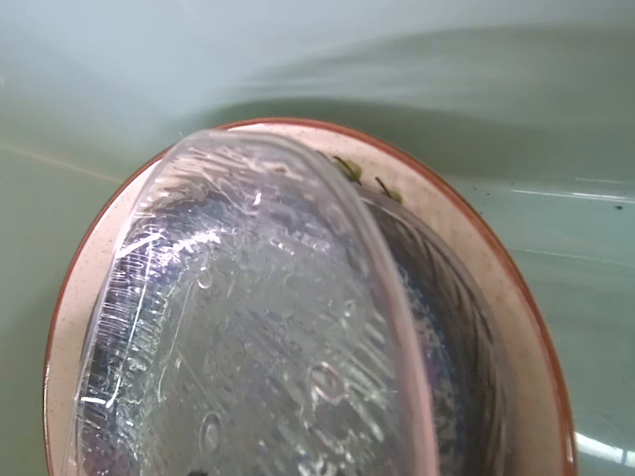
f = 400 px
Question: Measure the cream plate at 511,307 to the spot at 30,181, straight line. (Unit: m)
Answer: 0.177 m

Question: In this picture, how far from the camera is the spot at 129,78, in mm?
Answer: 137 mm

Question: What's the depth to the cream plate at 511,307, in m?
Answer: 0.103 m

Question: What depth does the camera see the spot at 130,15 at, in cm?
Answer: 10.1 cm

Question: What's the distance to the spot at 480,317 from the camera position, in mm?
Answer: 108 mm

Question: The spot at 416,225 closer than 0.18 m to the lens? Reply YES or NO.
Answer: YES

